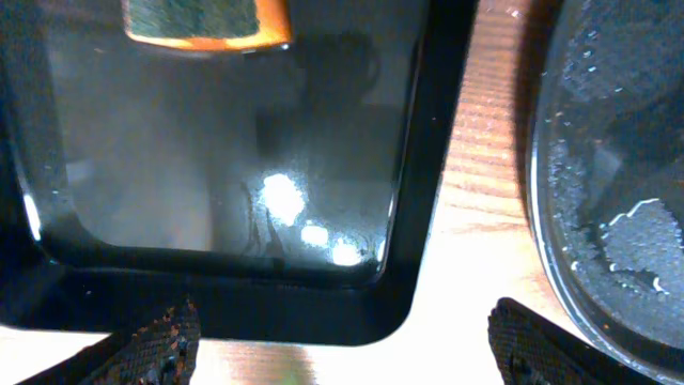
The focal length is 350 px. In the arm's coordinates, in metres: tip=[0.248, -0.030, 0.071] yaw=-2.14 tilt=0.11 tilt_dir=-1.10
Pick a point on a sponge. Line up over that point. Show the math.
Sponge: at (184, 25)
Spot straight below the gripper: (334, 205)
Gap right in the image ≈ -0.051 m
Gap up in the image ≈ 0.078 m
Image right, in the arm's axes = (cos(yaw), sin(yaw)) = (cos(-2.14), sin(-2.14)) = (-0.539, -0.842)
Image up, in the arm's axes = (-sin(yaw), cos(yaw)) = (0.842, -0.539)
Move = gap right × image right + gap up × image up = -0.051 × (-0.539, -0.842) + 0.078 × (0.842, -0.539) = (0.093, 0.001) m
Target = tip + move = (0.248, -0.030) + (0.093, 0.001) = (0.341, -0.029) m
Distance to move = √(0.093² + 0.001²) = 0.093 m
Lined up to begin with (within 0.02 m)? 0.093 ≥ 0.02, so no
